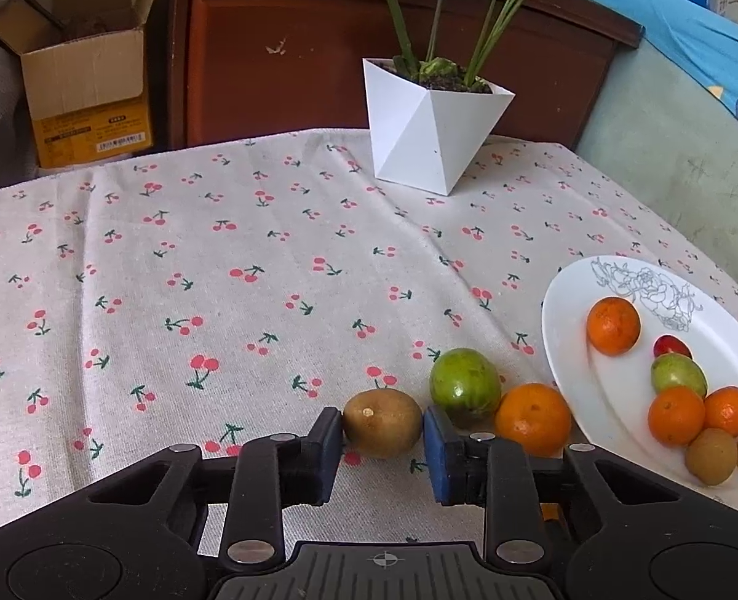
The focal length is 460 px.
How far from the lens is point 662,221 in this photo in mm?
387

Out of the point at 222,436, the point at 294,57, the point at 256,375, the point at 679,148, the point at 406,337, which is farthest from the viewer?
the point at 679,148

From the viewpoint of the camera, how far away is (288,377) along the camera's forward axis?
0.191 meters

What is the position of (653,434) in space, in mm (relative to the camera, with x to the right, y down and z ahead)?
(139, 66, 187)

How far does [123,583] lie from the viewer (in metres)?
0.048

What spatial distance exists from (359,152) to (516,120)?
0.194m

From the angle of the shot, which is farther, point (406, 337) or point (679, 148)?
point (679, 148)

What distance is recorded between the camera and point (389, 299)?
0.241m

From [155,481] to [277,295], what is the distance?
14.9cm

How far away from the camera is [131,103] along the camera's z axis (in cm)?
39.0

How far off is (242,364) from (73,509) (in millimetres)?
129

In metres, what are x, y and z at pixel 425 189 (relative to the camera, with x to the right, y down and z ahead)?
(0.043, -0.084, 0.340)

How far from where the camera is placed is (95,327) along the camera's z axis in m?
0.186

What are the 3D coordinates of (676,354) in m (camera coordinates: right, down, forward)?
(0.166, 0.029, 0.208)

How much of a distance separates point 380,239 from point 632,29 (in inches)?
15.69

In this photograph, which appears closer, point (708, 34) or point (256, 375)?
point (256, 375)

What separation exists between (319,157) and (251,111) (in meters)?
0.066

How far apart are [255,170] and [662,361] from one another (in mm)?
290

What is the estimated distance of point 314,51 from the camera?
12.18 inches

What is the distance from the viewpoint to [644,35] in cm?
39.4

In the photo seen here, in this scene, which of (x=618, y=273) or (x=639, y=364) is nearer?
(x=639, y=364)

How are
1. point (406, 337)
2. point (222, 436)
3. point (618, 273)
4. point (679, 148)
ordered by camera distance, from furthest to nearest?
point (679, 148) → point (618, 273) → point (406, 337) → point (222, 436)

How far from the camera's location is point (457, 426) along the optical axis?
0.181m
